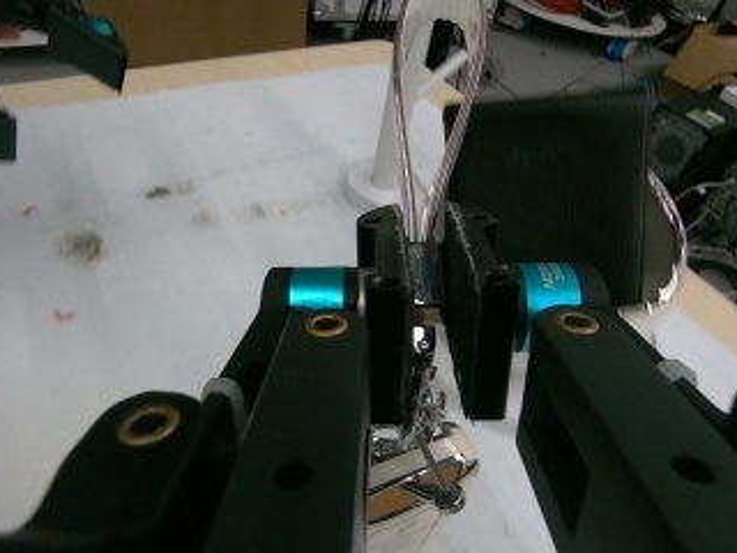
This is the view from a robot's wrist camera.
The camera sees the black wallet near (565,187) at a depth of 23.5 centimeters.
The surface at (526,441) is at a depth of 8.1 centimeters.
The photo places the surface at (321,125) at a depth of 44.9 centimeters.
